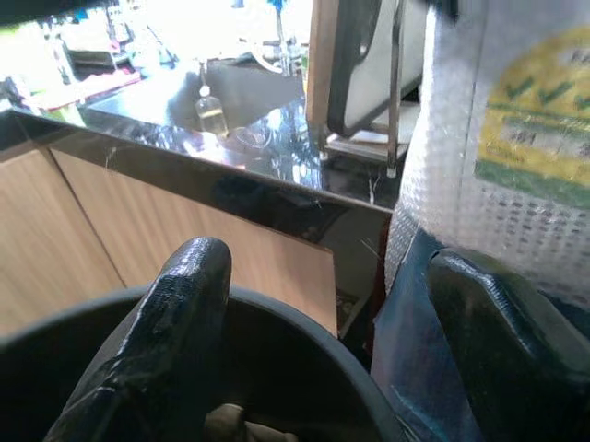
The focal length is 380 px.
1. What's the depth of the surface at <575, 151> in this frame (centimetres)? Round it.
16
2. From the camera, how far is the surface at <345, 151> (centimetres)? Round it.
47
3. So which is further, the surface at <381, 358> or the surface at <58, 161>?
surface at <58, 161>
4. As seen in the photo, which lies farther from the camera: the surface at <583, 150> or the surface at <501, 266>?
surface at <583, 150>
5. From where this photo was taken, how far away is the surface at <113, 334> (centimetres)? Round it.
6
